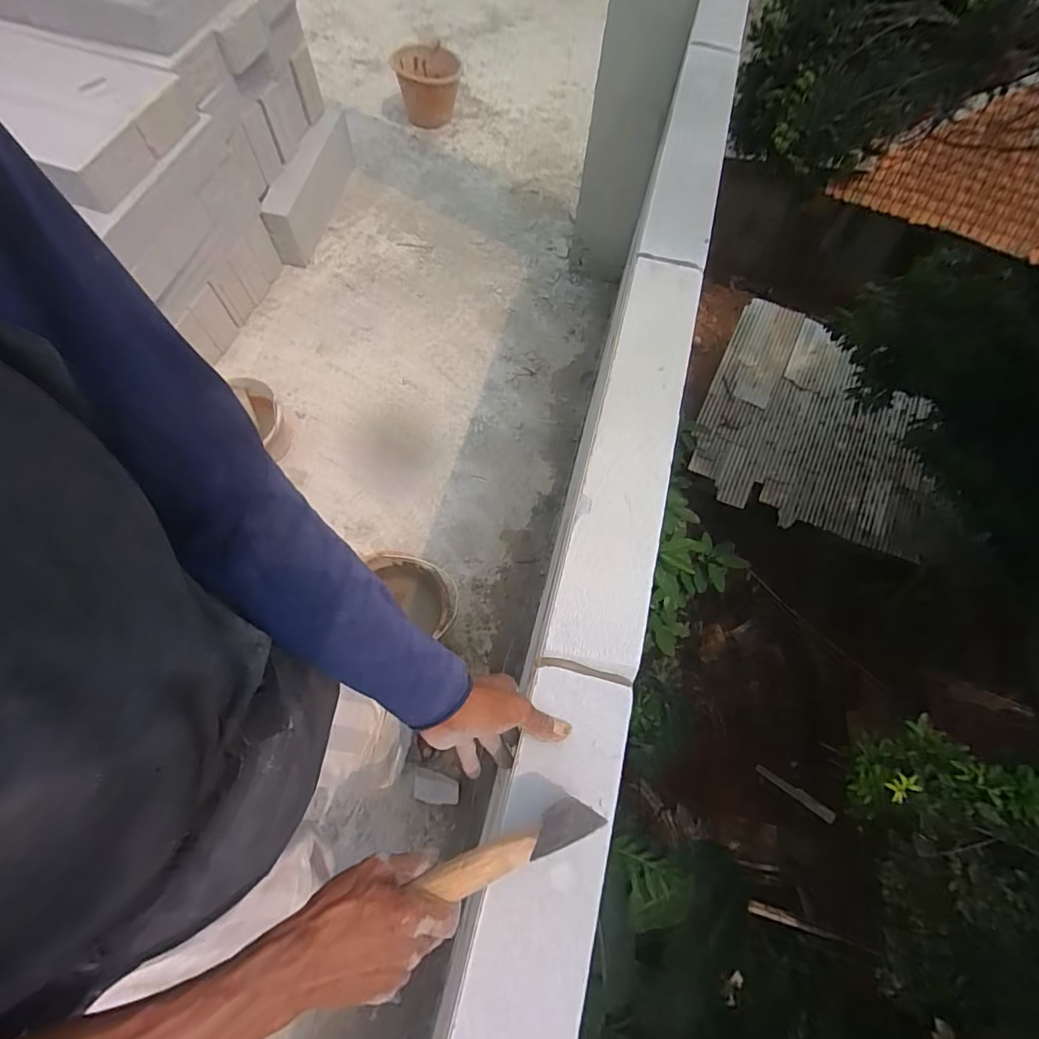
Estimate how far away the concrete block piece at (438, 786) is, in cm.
119.8
